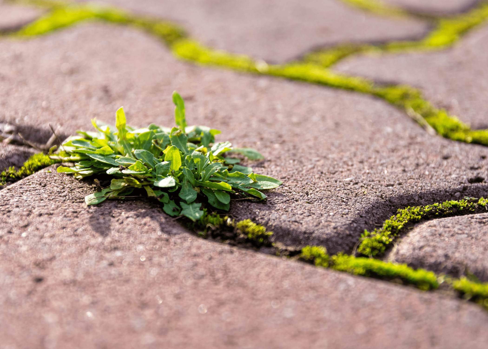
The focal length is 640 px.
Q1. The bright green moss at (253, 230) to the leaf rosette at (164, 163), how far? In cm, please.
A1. 5.3

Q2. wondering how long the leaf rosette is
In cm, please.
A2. 10.6

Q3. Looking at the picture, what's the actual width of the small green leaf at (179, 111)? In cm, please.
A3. 0.5

